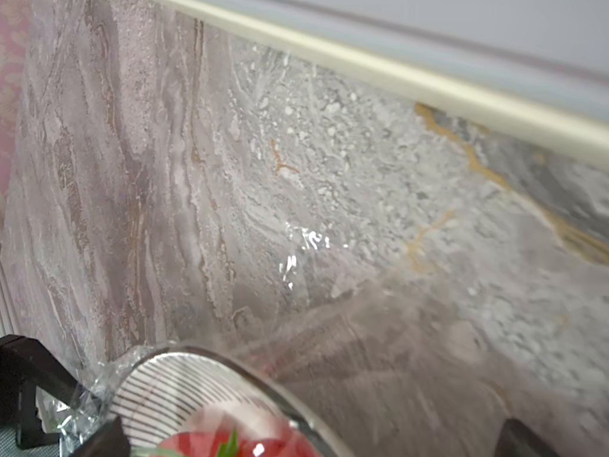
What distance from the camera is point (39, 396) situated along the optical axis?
230 millimetres

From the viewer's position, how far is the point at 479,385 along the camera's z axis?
10.6cm

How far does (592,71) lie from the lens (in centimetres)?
4.0

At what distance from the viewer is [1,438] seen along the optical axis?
225 millimetres

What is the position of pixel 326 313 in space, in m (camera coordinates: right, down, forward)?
(0.008, 0.028, 0.142)

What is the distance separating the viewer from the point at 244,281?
0.571 feet

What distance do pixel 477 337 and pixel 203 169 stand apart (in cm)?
14.3

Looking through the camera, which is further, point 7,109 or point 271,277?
point 7,109

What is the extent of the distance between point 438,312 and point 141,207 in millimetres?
192

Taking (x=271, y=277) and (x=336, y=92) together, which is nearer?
(x=336, y=92)

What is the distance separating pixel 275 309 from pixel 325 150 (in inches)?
2.47

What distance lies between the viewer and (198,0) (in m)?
0.092

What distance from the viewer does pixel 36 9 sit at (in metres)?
0.415

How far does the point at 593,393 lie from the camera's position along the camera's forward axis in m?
0.089

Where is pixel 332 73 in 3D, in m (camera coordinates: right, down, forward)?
(0.010, -0.052, 0.140)

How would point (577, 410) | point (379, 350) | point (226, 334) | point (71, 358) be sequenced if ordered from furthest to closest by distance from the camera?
point (71, 358) > point (226, 334) > point (379, 350) > point (577, 410)

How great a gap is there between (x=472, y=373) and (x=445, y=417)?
1.5cm

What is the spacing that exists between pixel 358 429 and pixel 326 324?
0.033 metres

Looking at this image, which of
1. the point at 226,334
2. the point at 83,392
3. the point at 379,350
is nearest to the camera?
the point at 379,350

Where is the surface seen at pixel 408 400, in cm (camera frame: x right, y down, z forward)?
(3.1, 4.8, 12.0)

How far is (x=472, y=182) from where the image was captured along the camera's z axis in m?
0.107

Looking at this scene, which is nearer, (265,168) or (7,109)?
(265,168)

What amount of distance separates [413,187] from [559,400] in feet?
0.202
